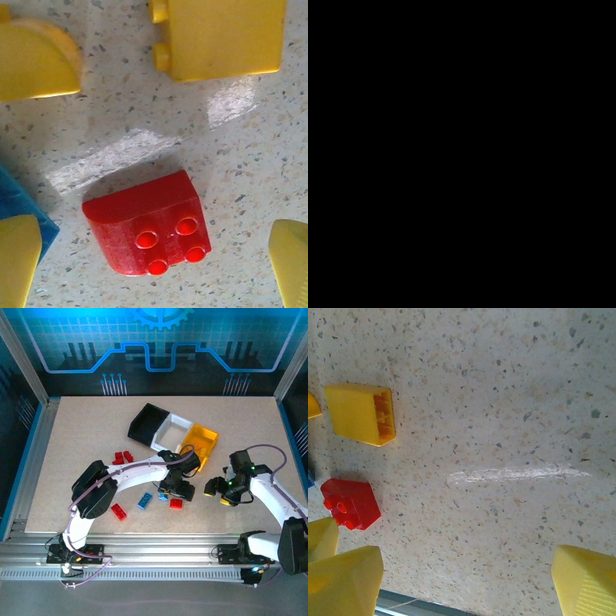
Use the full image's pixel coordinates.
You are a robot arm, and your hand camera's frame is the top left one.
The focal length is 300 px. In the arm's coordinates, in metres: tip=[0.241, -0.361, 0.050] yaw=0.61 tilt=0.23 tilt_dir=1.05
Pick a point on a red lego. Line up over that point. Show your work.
Red lego: at (149, 223)
Spot straight below the gripper: (140, 185)
Error right in the image ≈ 0.002 m
Error up in the image ≈ -0.010 m
Image right, in the arm's axes = (cos(yaw), sin(yaw)) = (cos(0.61), sin(0.61)) = (0.820, 0.573)
Image up, in the arm's axes = (-sin(yaw), cos(yaw)) = (-0.573, 0.820)
Move = error right × image right + error up × image up = 0.002 × (0.820, 0.573) + (-0.010) × (-0.573, 0.820) = (0.007, -0.007) m
Goal = tip + move = (0.241, -0.361) + (0.007, -0.007) = (0.248, -0.368) m
Length of the move = √(0.007² + (-0.007)²) = 0.010 m
Lined up before the move (within 0.02 m)? 0.010 < 0.02, so yes
